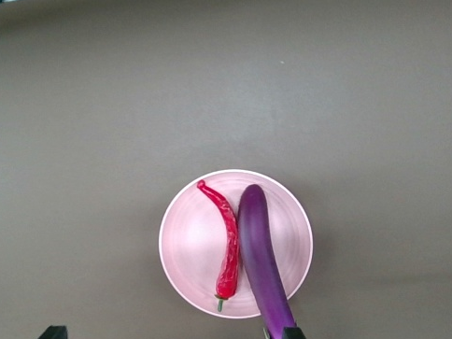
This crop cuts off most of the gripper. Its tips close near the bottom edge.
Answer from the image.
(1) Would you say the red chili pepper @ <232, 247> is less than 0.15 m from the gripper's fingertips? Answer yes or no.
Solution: no
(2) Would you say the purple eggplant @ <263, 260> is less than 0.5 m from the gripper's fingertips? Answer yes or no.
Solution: yes
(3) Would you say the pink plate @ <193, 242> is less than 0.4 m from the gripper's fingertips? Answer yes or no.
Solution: yes
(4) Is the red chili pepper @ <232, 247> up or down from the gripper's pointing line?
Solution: down
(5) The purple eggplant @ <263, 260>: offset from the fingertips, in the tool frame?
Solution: right: 0.087 m / down: 0.034 m / forward: 0.263 m
